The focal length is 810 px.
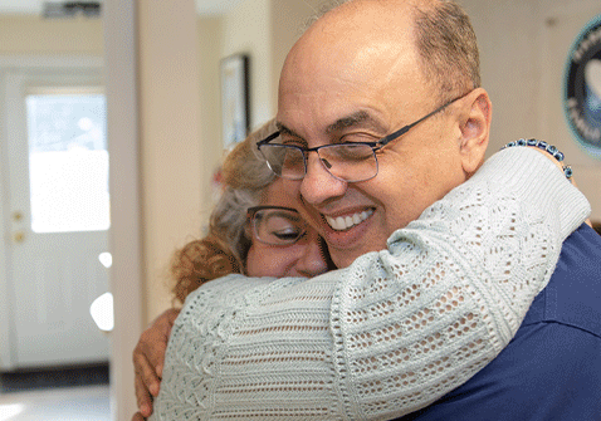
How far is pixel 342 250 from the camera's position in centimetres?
109

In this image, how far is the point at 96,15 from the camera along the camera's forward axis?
5.91 metres

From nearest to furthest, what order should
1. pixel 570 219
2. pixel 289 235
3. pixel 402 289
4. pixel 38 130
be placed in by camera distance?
pixel 402 289
pixel 570 219
pixel 289 235
pixel 38 130

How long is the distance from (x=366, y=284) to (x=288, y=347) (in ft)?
0.34

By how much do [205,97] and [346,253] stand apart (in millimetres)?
6195

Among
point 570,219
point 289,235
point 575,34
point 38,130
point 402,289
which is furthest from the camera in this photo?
point 38,130

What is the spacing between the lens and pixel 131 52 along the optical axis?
8.03 ft

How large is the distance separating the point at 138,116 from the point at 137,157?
126mm

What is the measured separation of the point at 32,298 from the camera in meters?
6.43

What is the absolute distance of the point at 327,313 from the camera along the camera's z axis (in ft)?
2.70

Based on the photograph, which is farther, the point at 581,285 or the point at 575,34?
the point at 575,34

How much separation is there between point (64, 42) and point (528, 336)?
6182 mm

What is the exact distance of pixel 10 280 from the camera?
6371mm

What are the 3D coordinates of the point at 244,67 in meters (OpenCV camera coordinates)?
(-0.42, -1.05, 6.03)

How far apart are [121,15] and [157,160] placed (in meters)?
0.50

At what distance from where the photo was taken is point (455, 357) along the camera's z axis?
0.78 metres

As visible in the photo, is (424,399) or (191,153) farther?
(191,153)

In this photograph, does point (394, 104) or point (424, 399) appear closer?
point (424, 399)

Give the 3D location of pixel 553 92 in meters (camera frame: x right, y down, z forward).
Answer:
(1.38, -0.64, 4.62)

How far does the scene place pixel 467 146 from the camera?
3.49 ft

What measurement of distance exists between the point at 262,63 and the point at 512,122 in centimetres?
176

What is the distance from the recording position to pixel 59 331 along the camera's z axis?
6.50 meters

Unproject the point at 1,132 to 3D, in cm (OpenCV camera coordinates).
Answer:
(-238, -62, 631)
